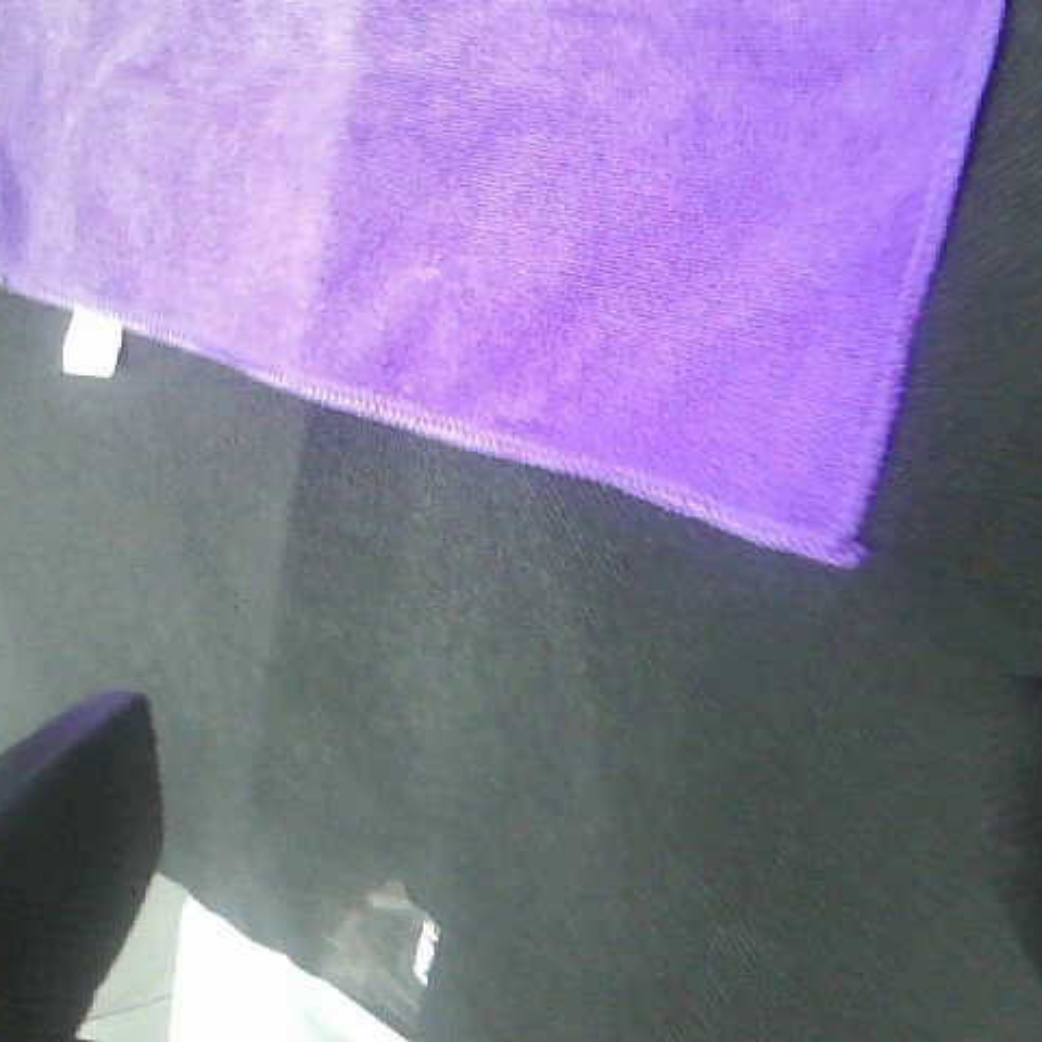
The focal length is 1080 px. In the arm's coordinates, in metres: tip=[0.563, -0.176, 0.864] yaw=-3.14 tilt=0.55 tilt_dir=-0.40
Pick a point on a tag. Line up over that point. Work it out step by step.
Tag: pixel (90, 341)
Where the gripper would land: (847, 554)
Gap right in the image: about -0.249 m
Gap up in the image: about 0.038 m
Image right, in the arm's axes = (cos(yaw), sin(yaw)) = (cos(-3.14), sin(-3.14)) = (-1.000, -0.002)
Image up, in the arm's axes = (-sin(yaw), cos(yaw)) = (0.002, -1.000)
Move = gap right * image right + gap up * image up = -0.249 * (-1.000, -0.002) + 0.038 * (0.002, -1.000) = (0.249, -0.038) m
Goal = tip + move = (0.563, -0.176) + (0.249, -0.038) = (0.812, -0.214) m
Distance to move = sqrt(0.249^2 + (-0.038)^2) = 0.252 m
Lined up before moving (within 0.02 m)? 0.252 >= 0.02, so no
